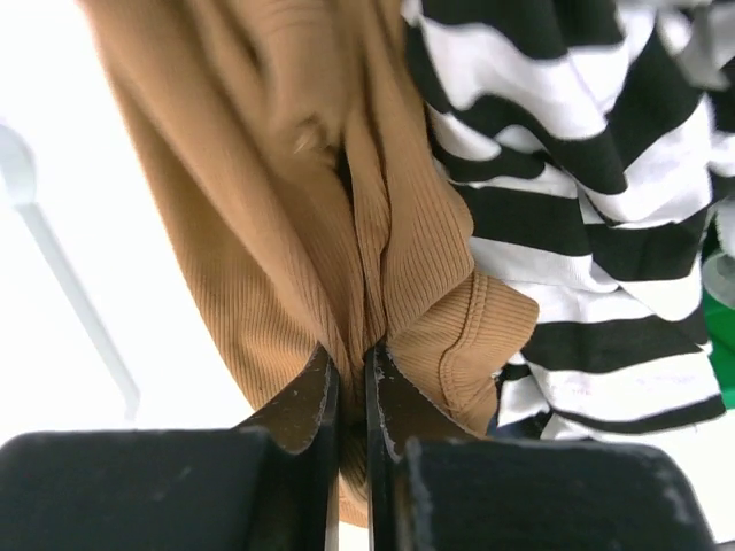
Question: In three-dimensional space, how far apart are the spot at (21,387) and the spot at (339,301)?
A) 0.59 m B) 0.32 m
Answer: B

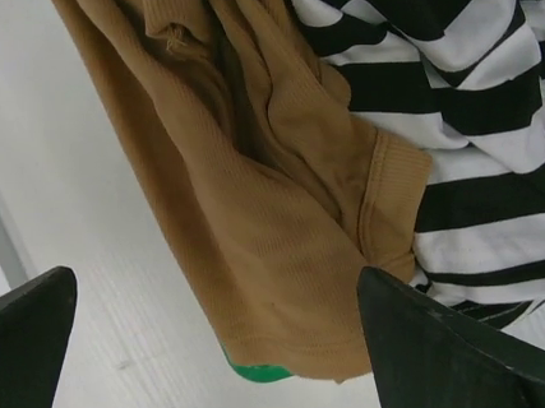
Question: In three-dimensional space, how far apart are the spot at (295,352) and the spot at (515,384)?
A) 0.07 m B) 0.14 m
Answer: B

